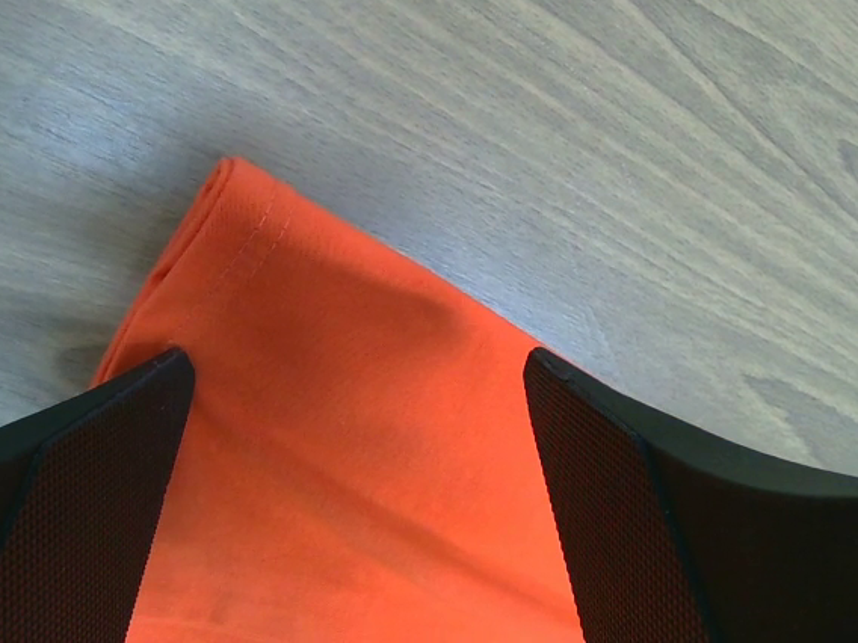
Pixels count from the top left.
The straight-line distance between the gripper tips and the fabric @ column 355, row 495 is 4.9 centimetres.
